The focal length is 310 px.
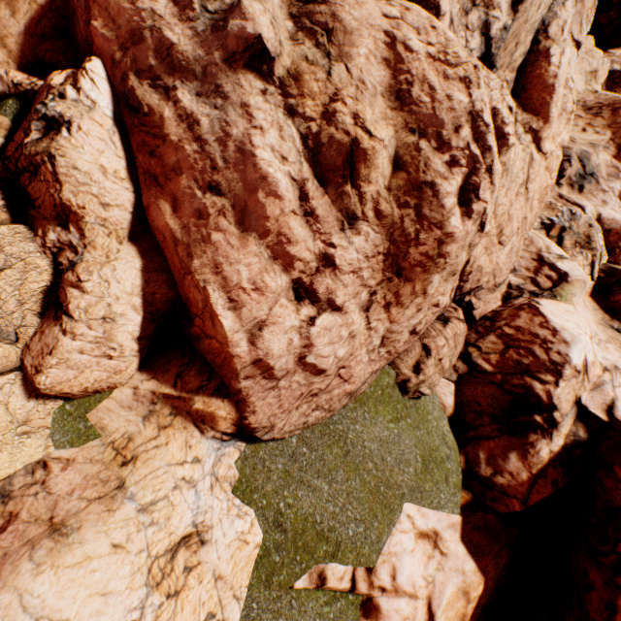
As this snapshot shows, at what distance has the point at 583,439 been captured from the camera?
23.7ft

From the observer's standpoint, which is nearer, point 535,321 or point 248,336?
point 248,336

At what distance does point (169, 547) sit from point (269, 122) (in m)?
6.72

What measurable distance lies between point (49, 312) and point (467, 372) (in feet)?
30.3

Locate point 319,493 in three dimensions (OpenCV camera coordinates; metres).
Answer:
(0.18, 3.64, 6.18)

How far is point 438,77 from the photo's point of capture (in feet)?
16.5

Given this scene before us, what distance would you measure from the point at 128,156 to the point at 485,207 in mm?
6103

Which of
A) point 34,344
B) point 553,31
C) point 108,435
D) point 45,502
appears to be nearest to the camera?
point 45,502

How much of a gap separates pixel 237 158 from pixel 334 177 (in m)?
1.56

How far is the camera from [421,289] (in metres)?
5.79

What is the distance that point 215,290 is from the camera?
4.98 metres

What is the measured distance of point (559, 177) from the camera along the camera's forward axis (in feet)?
43.6

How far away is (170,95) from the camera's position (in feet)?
16.4

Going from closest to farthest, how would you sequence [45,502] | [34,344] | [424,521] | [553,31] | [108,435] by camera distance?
1. [45,502]
2. [34,344]
3. [108,435]
4. [424,521]
5. [553,31]

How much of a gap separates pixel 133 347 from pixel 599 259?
54.7ft

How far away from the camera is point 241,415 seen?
18.4 ft

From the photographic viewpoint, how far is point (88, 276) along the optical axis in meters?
4.95

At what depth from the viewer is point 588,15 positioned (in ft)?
38.5

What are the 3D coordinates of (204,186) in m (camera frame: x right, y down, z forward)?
(-1.71, -1.99, 5.00)

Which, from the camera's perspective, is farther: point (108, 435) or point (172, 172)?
point (108, 435)

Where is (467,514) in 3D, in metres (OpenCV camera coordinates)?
(3.57, 4.65, 7.07)

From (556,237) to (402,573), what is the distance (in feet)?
40.2

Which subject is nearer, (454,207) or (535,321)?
(454,207)
